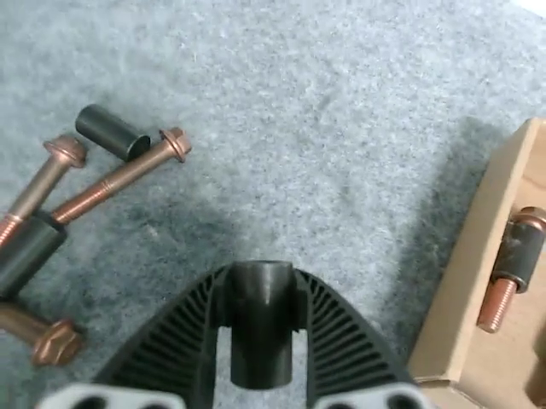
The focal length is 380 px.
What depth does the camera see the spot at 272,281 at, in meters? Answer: 0.112 m
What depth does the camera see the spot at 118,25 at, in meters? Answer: 0.245 m
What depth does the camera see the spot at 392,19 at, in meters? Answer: 0.288 m
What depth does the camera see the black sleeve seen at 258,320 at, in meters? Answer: 0.112 m
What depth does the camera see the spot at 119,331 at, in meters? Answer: 0.167 m
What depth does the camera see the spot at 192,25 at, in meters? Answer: 0.255 m
